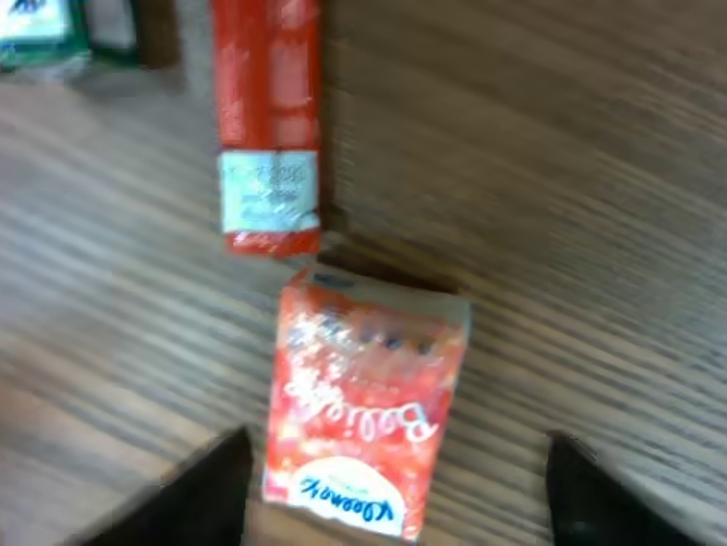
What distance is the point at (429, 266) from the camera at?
about 15.1 centimeters

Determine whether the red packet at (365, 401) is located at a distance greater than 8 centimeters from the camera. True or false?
true

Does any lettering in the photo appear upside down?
Yes, the writing on the pack nearest the bottom is upside down.

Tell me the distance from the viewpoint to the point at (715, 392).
about 14.4 centimeters

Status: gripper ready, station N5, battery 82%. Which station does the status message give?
Station N5

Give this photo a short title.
Red packs on a wooden surface

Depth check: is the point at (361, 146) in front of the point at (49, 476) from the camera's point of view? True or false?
true

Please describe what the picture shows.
A red Kleenex pack lies upside down on a wood-grain surface below a long red item with a pale label, with part of a green item at the top left and dark gripper tips at the bottom.

